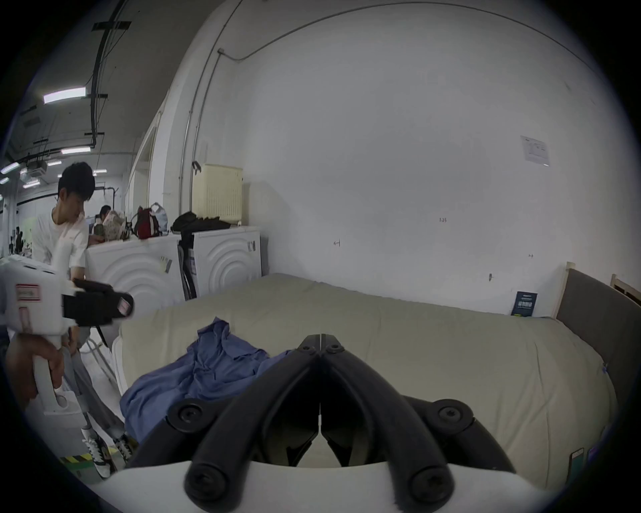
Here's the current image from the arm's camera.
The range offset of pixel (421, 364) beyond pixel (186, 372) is 93 mm.
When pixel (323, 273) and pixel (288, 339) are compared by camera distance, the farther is pixel (323, 273).
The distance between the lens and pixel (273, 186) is 1447 mm.
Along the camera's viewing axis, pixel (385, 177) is 1018 mm out.
